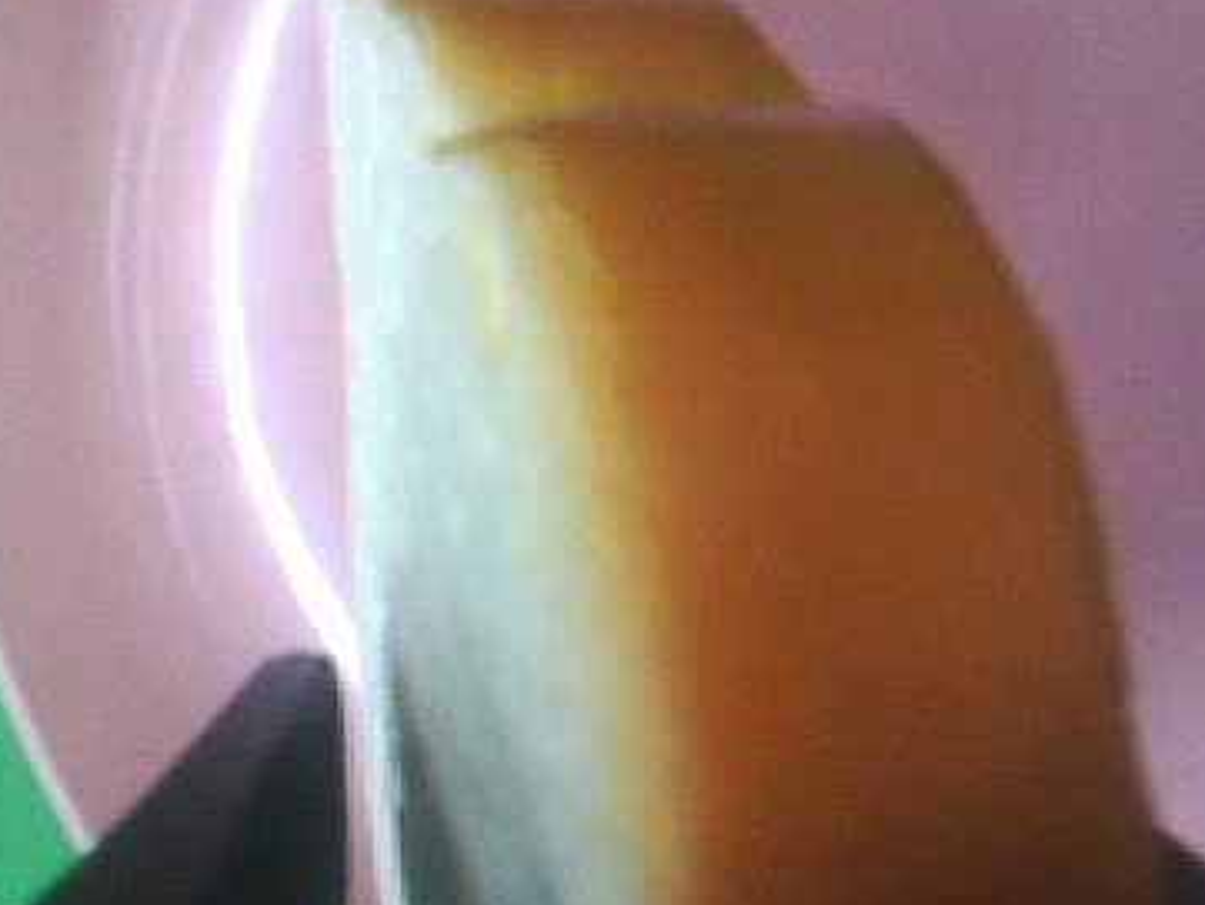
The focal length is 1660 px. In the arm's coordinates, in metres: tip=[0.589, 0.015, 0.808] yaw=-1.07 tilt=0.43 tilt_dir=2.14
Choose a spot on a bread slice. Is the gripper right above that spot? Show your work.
Bread slice: pixel (769, 836)
Spot straight below the gripper: (812, 401)
Error right in the picture ≈ 0.026 m, after correcting for the viewing angle (in raw pixels, the point is left of the landing spot)
Error up in the picture ≈ 0.036 m, after correcting for the viewing angle (in raw pixels, the point is below the landing spot)
Picture right, in the arm's axes = (cos(yaw), sin(yaw)) = (cos(-1.07), sin(-1.07)) = (0.480, -0.877)
Picture up, in the arm's axes = (-sin(yaw), cos(yaw)) = (0.877, 0.480)
Move = error right × picture right + error up × picture up = 0.026 × (0.480, -0.877) + 0.036 × (0.877, 0.480) = (0.044, -0.006) m
Target = tip + move = (0.589, 0.015) + (0.044, -0.006) = (0.633, 0.009) m
Length of the move = √(0.044² + (-0.006)²) = 0.044 m
Lined up (within 0.02 m)? 0.044 ≥ 0.02, so no
